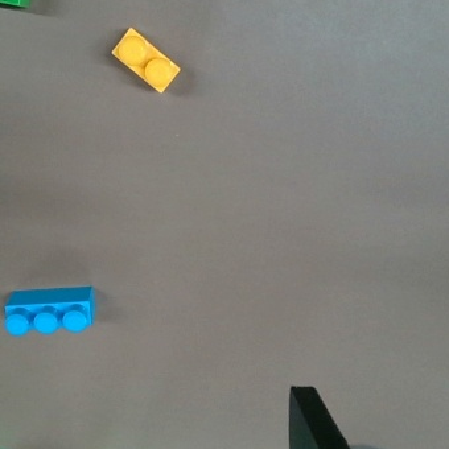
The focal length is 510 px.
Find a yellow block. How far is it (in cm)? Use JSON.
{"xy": [135, 52], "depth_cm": 47.8}
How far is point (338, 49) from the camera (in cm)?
53.9
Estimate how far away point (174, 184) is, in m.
0.578
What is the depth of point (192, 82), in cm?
54.3
